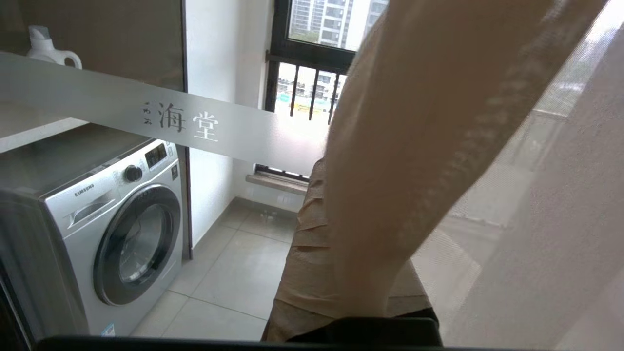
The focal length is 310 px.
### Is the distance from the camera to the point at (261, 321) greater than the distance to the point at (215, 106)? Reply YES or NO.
YES

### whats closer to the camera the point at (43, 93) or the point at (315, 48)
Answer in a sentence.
Looking at the point at (43, 93) and the point at (315, 48), what sits nearer the lens is the point at (43, 93).

